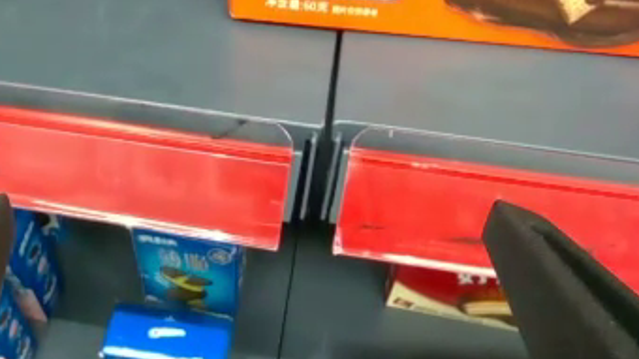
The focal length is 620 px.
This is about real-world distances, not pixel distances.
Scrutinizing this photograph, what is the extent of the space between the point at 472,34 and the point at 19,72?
0.175 meters

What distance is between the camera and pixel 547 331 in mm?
108

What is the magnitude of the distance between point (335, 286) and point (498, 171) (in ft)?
1.446

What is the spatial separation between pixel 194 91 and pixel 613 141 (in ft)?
0.480

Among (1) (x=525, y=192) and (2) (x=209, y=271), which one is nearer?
(1) (x=525, y=192)

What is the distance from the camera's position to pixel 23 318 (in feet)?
1.709

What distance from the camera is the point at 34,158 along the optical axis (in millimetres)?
226

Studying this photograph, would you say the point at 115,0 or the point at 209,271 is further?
the point at 209,271

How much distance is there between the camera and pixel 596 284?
10.6cm

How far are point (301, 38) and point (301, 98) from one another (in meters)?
0.034

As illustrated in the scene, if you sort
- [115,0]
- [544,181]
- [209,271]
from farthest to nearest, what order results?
[209,271]
[115,0]
[544,181]

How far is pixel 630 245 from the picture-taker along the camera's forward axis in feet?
0.759

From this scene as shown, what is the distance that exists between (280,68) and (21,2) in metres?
0.117

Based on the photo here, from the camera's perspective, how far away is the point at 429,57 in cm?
25.1

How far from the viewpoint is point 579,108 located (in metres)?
0.240

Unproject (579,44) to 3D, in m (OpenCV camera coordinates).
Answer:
(0.095, -0.050, 0.256)

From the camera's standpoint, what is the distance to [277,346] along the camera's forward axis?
598 mm

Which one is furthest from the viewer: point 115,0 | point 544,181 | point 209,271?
point 209,271

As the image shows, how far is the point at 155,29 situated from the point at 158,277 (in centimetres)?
35.1

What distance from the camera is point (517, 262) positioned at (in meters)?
0.118

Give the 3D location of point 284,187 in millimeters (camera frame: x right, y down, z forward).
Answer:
(-14, 3, 228)

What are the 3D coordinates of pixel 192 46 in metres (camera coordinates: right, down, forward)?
(-0.051, -0.053, 0.243)
